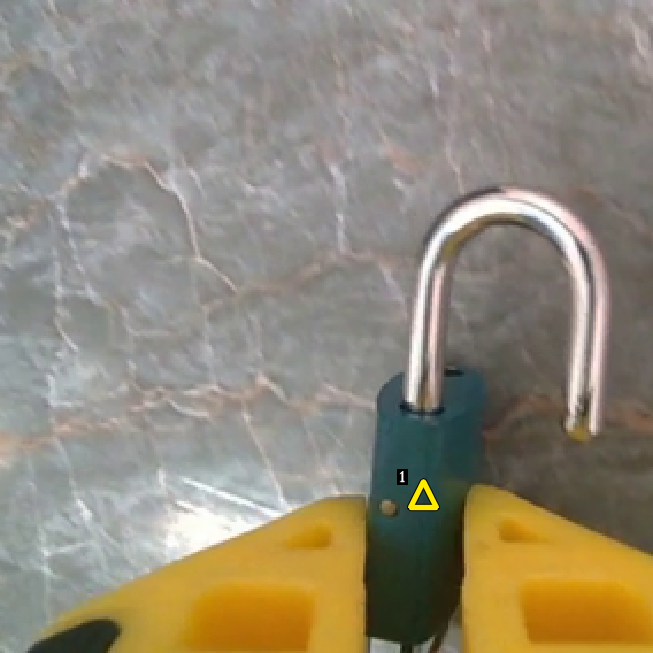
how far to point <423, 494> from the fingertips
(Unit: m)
0.011 metres.
